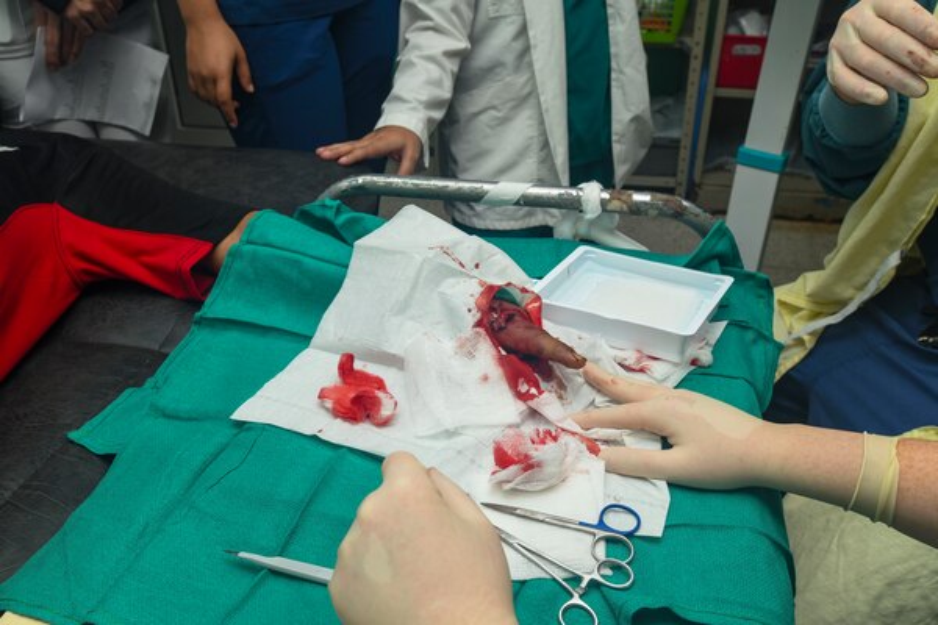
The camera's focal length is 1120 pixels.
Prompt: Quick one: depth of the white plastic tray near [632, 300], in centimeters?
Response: 120.3 centimeters.

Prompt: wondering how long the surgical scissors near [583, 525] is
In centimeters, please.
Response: 12.8 centimeters.

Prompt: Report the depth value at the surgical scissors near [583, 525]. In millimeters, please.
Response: 927 millimeters.

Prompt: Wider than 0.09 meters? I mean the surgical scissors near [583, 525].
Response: No.

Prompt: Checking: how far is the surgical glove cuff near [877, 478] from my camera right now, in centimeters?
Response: 95.7 centimeters.

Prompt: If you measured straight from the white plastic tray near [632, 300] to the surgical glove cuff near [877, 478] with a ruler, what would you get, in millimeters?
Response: 339 millimeters.

